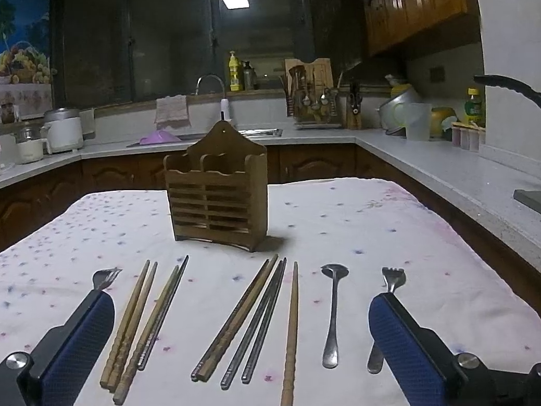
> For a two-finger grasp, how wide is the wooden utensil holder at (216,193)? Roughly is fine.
roughly 16 centimetres
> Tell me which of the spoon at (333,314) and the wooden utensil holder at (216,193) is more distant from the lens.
The wooden utensil holder lies farther out.
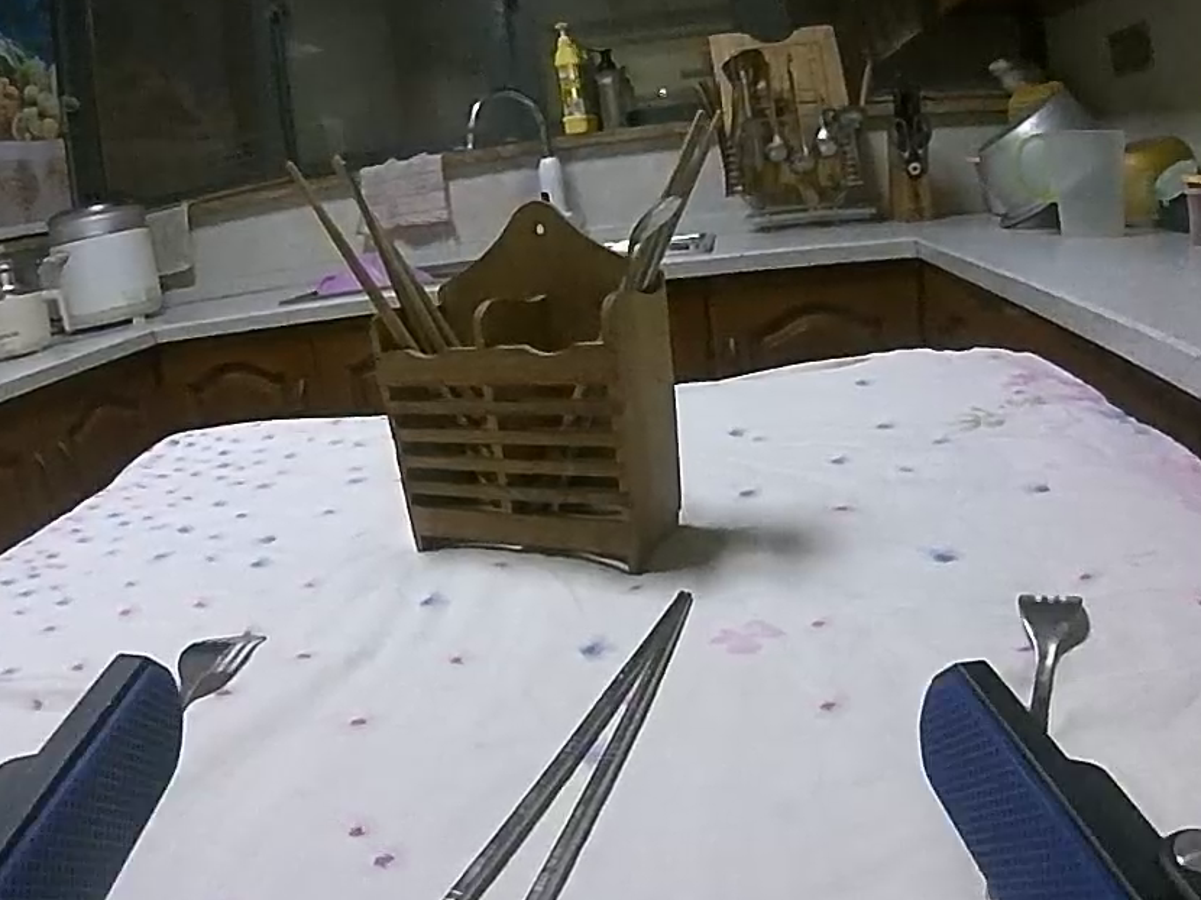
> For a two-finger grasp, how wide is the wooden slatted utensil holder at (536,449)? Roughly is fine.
roughly 16 centimetres
